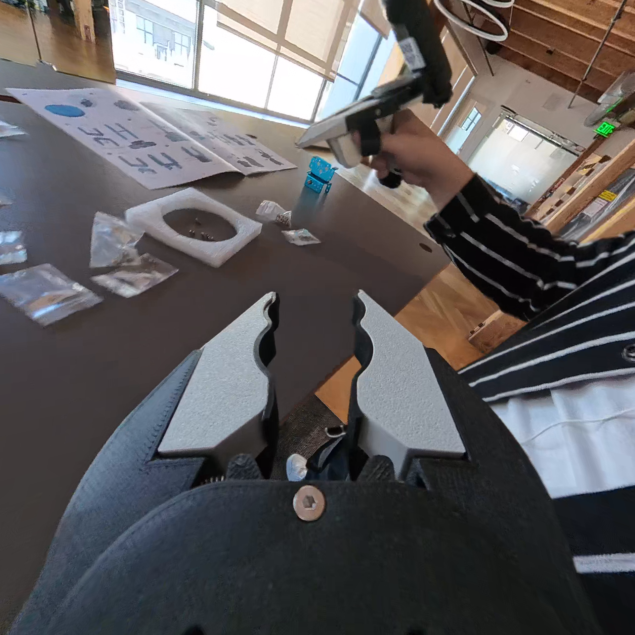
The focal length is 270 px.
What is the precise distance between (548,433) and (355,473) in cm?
31.5

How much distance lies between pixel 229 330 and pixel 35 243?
266mm

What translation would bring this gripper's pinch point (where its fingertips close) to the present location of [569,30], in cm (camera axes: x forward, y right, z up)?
(453.6, 442.8, 504.1)

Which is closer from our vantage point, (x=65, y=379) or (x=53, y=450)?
(x=53, y=450)

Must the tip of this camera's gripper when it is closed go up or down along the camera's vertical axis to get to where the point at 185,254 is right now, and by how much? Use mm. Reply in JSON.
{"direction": "up", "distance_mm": 57}

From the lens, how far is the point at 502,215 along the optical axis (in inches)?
14.38

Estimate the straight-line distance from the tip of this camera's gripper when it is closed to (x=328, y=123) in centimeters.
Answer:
26.3

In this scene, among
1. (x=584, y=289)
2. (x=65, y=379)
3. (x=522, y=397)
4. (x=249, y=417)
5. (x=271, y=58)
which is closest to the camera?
(x=249, y=417)

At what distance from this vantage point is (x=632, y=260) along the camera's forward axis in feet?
0.824

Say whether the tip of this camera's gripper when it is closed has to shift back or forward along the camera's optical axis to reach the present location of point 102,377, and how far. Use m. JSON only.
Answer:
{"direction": "forward", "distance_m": 0.034}

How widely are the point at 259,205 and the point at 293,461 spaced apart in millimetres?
996

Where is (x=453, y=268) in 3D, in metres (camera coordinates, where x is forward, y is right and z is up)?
(3.809, 1.946, 0.702)

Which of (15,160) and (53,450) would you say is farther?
(15,160)

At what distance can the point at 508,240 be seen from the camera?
369 millimetres

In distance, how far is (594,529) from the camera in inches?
5.50

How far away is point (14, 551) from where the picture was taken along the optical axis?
0.407ft

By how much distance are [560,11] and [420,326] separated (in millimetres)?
5828

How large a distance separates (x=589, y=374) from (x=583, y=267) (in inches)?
8.98

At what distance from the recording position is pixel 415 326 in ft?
7.813

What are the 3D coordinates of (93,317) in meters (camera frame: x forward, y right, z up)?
(0.213, -0.179, 0.000)

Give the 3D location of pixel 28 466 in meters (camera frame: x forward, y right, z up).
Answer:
(0.144, -0.156, -0.081)

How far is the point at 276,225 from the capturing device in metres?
0.426

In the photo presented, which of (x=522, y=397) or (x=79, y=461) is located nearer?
(x=79, y=461)

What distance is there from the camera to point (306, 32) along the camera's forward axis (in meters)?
3.850

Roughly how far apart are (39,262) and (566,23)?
7.743 m

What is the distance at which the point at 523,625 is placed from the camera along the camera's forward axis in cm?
3.7

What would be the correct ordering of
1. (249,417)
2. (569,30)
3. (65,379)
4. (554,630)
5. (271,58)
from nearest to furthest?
(554,630)
(249,417)
(65,379)
(271,58)
(569,30)
